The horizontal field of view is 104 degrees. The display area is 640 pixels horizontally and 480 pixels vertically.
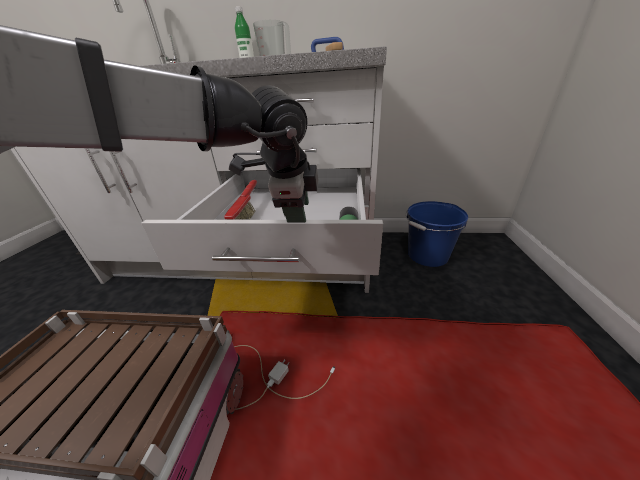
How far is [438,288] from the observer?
1.164 meters

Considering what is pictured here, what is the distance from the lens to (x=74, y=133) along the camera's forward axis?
220 mm

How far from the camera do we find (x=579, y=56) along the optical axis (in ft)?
3.485

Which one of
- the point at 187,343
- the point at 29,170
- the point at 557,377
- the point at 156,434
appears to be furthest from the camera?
the point at 29,170

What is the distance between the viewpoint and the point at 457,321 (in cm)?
99.4

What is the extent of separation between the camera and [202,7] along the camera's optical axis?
113.7 centimetres

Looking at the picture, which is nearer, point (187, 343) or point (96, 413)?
point (96, 413)

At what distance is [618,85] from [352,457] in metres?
1.525

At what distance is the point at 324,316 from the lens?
41.52 inches

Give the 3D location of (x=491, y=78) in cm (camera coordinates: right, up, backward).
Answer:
(79.7, 75.0, -116.2)

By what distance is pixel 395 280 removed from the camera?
1.227 meters

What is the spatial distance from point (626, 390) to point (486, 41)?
4.524ft

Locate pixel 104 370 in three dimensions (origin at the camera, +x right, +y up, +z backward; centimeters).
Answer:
(-52.6, -31.8, -61.0)

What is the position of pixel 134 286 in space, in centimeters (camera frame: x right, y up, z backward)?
(-95.9, -24.0, -129.3)

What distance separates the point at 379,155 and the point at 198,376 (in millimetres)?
1288

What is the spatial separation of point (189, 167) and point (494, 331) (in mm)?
1302

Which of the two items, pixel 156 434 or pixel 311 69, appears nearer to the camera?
pixel 156 434

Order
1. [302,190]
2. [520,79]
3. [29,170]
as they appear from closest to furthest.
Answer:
1. [302,190]
2. [29,170]
3. [520,79]

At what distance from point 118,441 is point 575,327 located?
4.713 ft

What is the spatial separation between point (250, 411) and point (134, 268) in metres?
1.035

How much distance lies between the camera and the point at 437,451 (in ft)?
2.136

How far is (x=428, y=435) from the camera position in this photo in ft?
2.236

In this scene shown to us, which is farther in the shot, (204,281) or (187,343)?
(204,281)
